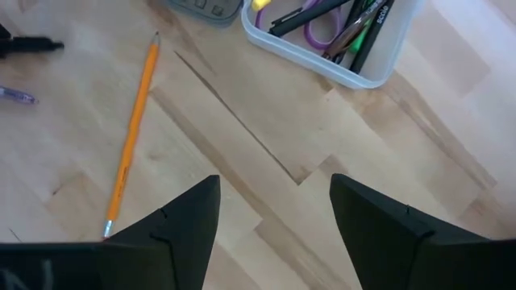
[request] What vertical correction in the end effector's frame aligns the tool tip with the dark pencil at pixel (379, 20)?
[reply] 0.080m up.
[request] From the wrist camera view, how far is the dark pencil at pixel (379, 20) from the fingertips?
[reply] 0.217m.
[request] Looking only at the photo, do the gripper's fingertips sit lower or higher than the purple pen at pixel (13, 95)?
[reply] Lower.
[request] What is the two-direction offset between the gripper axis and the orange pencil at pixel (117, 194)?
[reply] 0.135m to the left / 0.066m down.
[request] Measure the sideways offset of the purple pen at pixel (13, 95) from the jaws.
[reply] 0.227m to the left.
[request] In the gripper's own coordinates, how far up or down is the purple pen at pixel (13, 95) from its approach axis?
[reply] 0.016m up.
